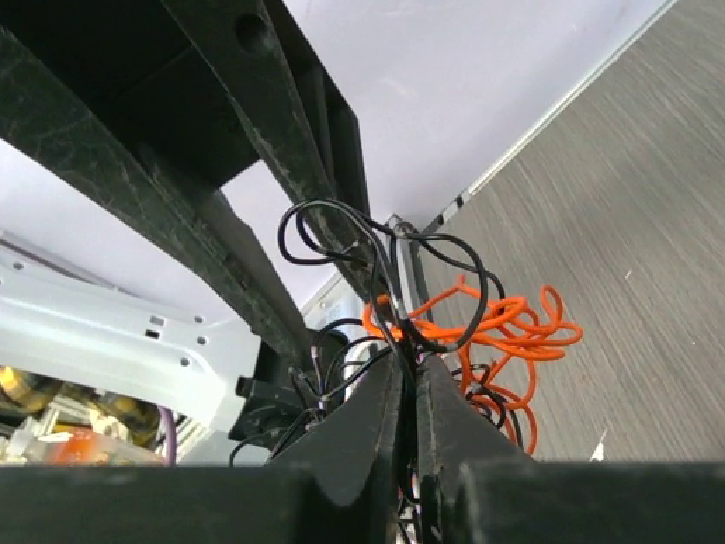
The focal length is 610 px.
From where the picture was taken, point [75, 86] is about 14 cm away.
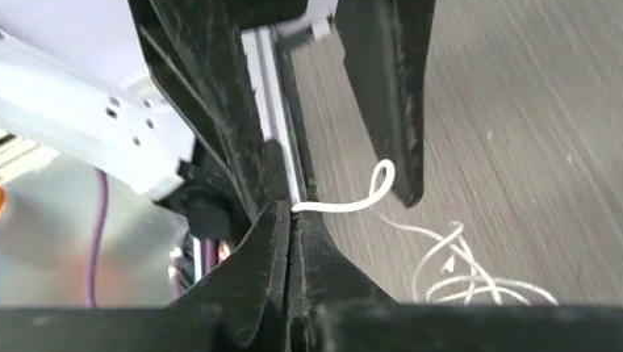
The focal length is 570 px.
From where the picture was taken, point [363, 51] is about 18 cm away.
